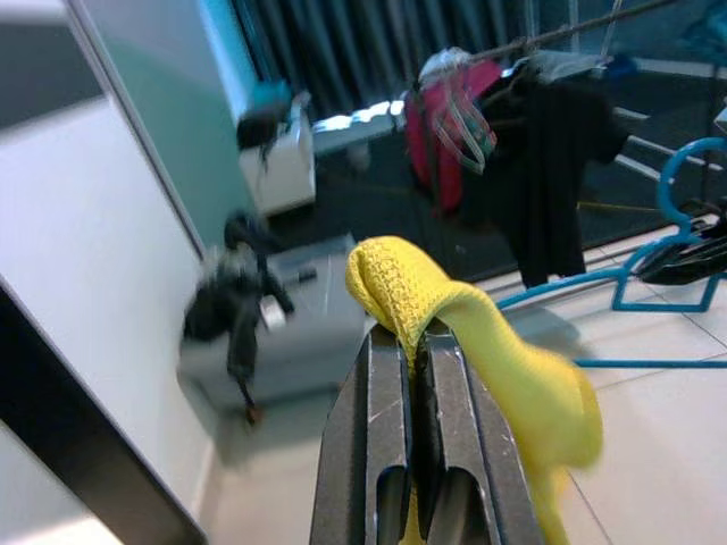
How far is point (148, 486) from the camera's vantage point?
2.973 ft

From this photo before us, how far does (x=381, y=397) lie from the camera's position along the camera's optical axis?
7.5cm

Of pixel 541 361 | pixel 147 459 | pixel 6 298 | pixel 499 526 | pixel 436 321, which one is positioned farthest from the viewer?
pixel 147 459

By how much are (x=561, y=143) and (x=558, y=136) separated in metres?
0.016

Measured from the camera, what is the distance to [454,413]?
73 mm

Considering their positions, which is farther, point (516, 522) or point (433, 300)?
point (433, 300)

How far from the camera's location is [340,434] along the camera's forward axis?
71 millimetres

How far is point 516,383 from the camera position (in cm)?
11.4

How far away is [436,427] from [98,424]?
0.960 meters

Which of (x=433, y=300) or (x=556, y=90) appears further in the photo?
(x=556, y=90)

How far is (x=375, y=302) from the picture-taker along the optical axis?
0.098m

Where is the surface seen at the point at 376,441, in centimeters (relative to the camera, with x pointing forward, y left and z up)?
(6.8, -0.1, -2.5)

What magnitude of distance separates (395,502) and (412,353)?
0.088ft

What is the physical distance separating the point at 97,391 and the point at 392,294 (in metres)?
0.990

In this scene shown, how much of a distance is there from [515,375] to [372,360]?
50 millimetres

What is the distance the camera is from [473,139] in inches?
43.33

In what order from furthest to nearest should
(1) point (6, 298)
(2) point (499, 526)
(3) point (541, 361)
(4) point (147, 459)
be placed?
(4) point (147, 459) > (1) point (6, 298) > (3) point (541, 361) > (2) point (499, 526)

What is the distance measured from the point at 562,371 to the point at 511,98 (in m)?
1.027

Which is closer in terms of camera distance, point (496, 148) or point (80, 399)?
point (80, 399)

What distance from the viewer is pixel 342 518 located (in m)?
0.061

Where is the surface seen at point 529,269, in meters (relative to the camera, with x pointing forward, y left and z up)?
(1.123, -0.394, 0.004)

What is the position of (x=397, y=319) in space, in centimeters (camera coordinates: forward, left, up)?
(9.1, -0.6, -0.9)

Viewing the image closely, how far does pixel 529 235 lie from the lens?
3.547 feet
